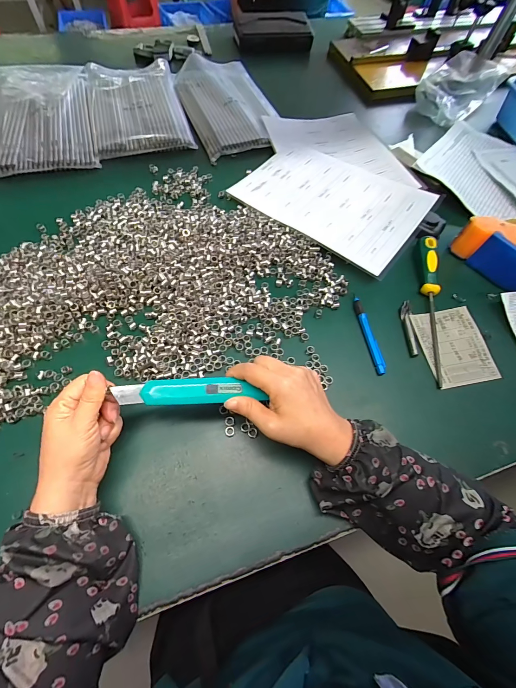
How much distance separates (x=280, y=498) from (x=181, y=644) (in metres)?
0.224

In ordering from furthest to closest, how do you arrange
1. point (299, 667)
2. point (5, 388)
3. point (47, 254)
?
point (47, 254)
point (5, 388)
point (299, 667)

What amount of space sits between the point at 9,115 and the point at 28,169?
6.48 inches

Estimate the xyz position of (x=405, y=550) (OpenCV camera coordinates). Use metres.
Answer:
(0.142, 0.199, 0.290)

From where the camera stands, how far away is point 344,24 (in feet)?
3.000

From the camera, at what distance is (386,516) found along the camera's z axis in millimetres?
286

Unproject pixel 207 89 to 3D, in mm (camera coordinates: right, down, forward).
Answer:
(-113, -568, 674)

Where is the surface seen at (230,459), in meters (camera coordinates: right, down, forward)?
(-0.030, 0.129, 0.339)

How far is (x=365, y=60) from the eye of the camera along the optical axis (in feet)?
2.561

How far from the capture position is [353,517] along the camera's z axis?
305 millimetres

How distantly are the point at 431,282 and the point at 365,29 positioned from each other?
3.054ft

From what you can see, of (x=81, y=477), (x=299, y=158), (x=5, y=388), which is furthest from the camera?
(x=299, y=158)

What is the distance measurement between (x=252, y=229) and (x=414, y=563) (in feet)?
1.514

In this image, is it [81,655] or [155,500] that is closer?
[81,655]

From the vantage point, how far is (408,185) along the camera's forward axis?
0.538 m

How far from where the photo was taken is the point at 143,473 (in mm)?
325

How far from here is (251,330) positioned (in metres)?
0.408

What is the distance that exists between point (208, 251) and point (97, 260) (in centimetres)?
16.1

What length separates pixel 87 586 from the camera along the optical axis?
0.253 metres

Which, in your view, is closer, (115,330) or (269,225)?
(115,330)

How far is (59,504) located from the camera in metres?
0.251

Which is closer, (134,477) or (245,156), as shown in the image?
(134,477)

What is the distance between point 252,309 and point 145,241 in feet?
0.635
